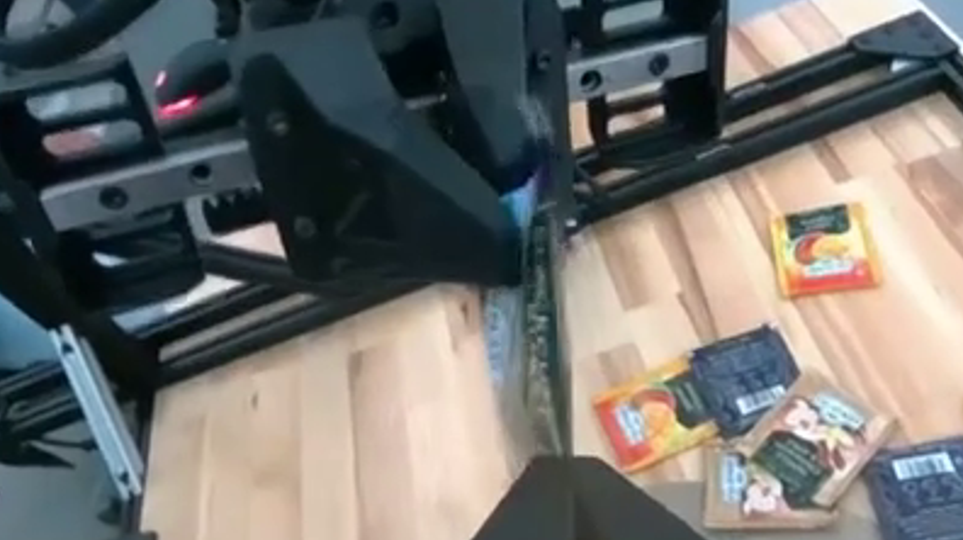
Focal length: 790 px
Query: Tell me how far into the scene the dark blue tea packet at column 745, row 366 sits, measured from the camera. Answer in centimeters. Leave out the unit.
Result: 53.1
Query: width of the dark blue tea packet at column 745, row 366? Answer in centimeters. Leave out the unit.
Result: 6.3
